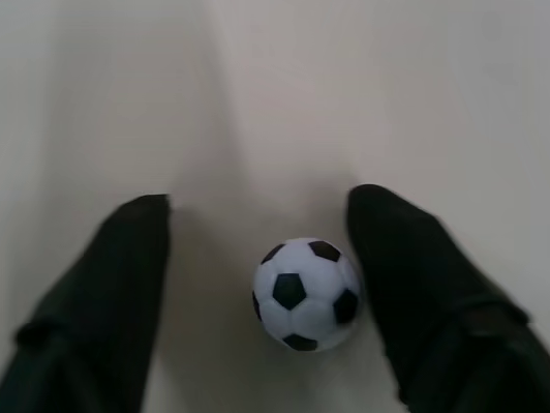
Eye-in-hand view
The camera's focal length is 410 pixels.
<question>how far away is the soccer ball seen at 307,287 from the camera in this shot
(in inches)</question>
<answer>3.1 in.</answer>
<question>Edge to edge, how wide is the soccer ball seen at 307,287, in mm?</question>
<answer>22 mm.</answer>
